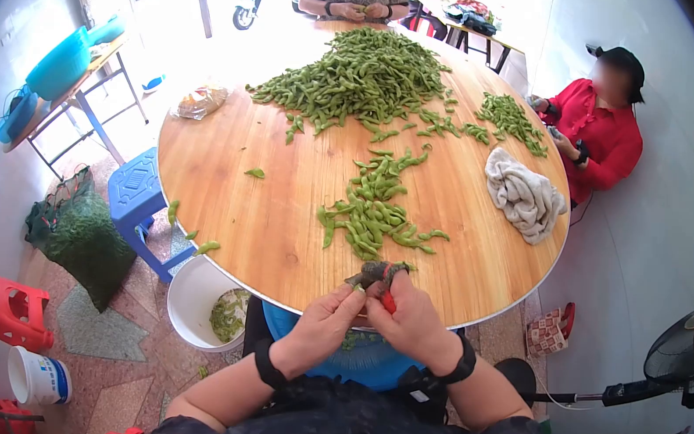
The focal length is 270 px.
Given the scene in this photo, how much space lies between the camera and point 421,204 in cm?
47.1

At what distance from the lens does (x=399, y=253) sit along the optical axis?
1.380 feet

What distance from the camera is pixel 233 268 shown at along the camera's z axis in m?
0.376

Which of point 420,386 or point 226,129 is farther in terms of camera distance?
point 226,129

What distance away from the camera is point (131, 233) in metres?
0.902

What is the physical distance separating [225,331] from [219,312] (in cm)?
8.4

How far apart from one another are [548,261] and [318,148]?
0.538m

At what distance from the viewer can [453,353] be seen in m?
0.267

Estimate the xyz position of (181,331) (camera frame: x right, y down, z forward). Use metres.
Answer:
(-0.505, 0.343, 0.654)

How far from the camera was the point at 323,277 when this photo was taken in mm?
389

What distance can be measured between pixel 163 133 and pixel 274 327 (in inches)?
20.05

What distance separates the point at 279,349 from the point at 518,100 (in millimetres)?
1042

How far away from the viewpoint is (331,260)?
1.321 ft

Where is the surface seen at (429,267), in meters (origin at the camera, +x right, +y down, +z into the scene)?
(0.133, 0.079, 0.413)

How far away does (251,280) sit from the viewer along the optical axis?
37.0 centimetres

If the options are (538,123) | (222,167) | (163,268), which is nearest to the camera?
(222,167)

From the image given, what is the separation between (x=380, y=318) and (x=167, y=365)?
3.796 ft

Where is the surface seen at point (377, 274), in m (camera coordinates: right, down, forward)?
(0.034, 0.063, 0.290)

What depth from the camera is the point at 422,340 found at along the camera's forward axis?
0.848ft

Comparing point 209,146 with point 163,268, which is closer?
point 209,146

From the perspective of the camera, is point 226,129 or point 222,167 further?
point 226,129

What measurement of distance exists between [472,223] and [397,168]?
0.175 m

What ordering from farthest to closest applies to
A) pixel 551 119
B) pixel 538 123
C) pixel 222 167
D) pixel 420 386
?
pixel 551 119 > pixel 538 123 > pixel 222 167 > pixel 420 386
